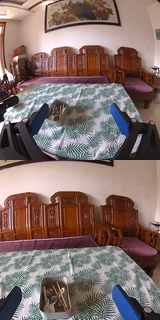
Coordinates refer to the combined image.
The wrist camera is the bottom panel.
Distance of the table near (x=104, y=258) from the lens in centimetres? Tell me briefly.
Looks like 83.9 cm.
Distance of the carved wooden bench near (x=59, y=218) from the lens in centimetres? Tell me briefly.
Looks like 154.1 cm.
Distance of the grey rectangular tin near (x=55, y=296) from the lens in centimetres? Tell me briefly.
Looks like 44.7 cm.
